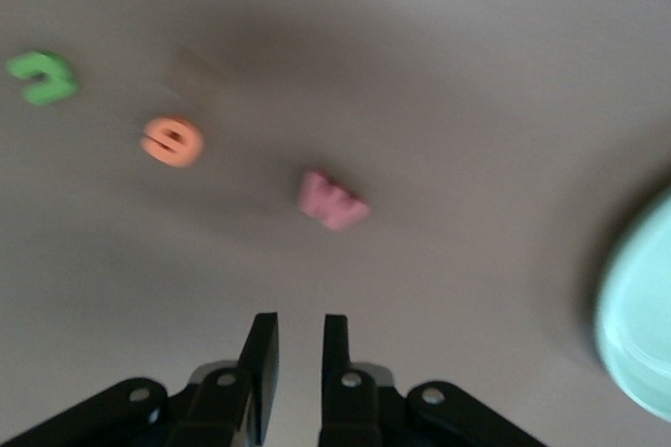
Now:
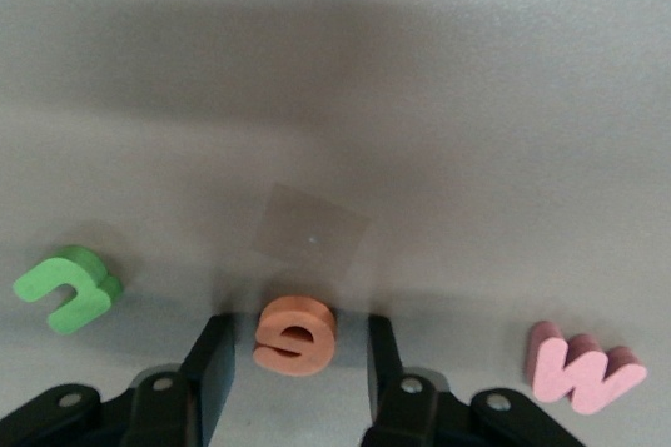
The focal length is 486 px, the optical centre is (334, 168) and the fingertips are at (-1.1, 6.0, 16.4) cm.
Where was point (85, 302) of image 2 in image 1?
[55, 87]
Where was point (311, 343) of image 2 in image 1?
[183, 145]
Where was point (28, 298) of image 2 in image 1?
[14, 74]
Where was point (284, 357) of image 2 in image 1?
[164, 150]
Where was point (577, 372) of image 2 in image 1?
[328, 199]
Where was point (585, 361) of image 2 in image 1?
[335, 194]
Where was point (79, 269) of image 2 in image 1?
[56, 66]
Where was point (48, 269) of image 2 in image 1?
[33, 59]
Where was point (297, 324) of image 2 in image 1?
[175, 131]
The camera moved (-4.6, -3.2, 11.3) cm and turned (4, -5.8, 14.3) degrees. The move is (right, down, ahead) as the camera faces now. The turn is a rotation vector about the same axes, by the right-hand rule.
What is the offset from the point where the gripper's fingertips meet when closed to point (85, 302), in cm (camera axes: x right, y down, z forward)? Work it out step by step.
Match in image 1: (55, 87)
Lens distortion: small
Without the rotation = (55, 87) rotated by (-4, 5.8, -14.3) degrees = (111, 186)
Parallax in y = 186 - 302 = -116 px
Pixels from centre = 186 - 168 = 18 px
Depth = (focal length * move down - pixels from centre * move ahead) / parallax = (486 * (-3.2) - 18 * 11.3) / (-116) = (-1555.2 - 203.4) / (-116) = -1758.6 / (-116) = 15.2 cm
Right of the camera = (x - centre x) * depth / focal length = (85 - 334) * 15.2 / 486 = -7.8 cm
Down from the camera = (y - centre y) * depth / focal length = (302 - 168) * 15.2 / 486 = 4.2 cm
Offset = (right, down, depth) - fingertips = (-7.8, 4.2, 15.2) - (-1.1, 6.0, 16.4) = (-6.7, -1.8, -1.2) cm
If I closed now, would that point be between the fingertips? no
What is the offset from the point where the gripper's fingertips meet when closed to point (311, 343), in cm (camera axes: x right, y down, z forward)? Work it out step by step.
Match in image 1: (183, 145)
Lens distortion: small
Without the rotation = (183, 145) rotated by (-4, 5.8, -14.3) degrees = (238, 210)
Parallax in y = 210 - 343 = -133 px
Pixels from centre = 210 - 168 = 42 px
Depth = (focal length * move down - pixels from centre * move ahead) / parallax = (486 * (-3.2) - 42 * 11.3) / (-133) = (-1555.2 - 474.6) / (-133) = -2029.8 / (-133) = 15.3 cm
Right of the camera = (x - centre x) * depth / focal length = (311 - 334) * 15.3 / 486 = -0.7 cm
Down from the camera = (y - centre y) * depth / focal length = (343 - 168) * 15.3 / 486 = 5.5 cm
Offset = (right, down, depth) - fingertips = (-0.7, 5.5, 15.3) - (-1.1, 6.0, 16.4) = (0.4, -0.5, -1.1) cm
If I closed now, would that point be between the fingertips? yes
